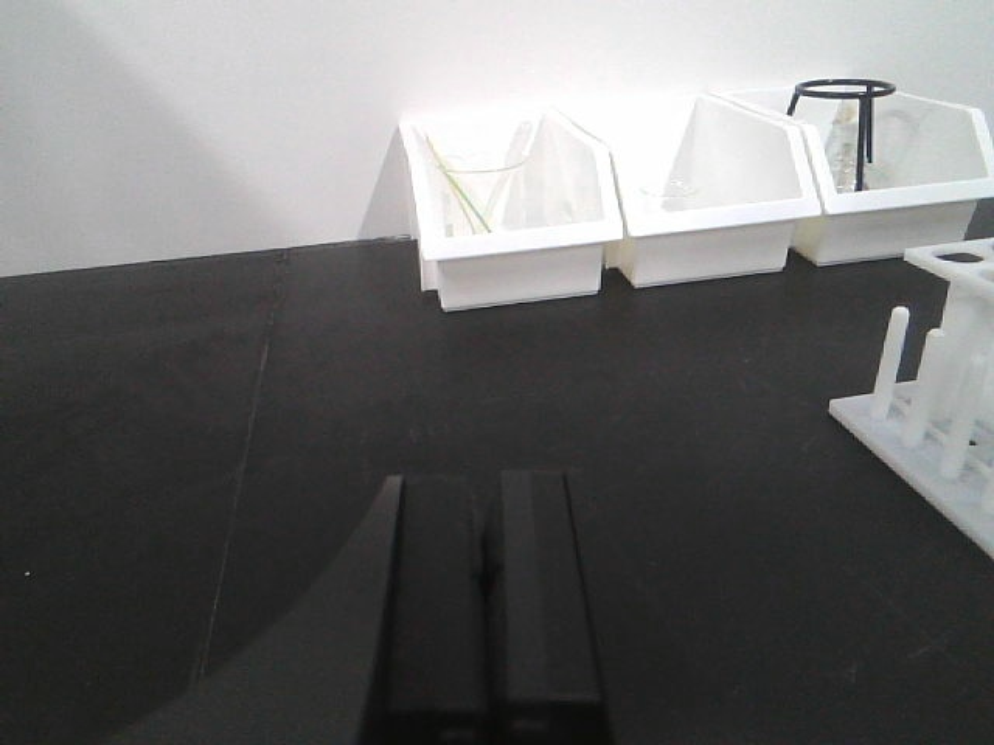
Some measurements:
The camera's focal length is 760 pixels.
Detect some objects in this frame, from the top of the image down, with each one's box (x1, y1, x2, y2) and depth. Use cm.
- black ring stand: [786, 78, 896, 191]; 68.7 cm
- white plastic bin: [724, 87, 994, 265]; 67.2 cm
- white plastic bin: [562, 95, 820, 287]; 74.8 cm
- white plastic bin: [401, 110, 621, 310]; 76.0 cm

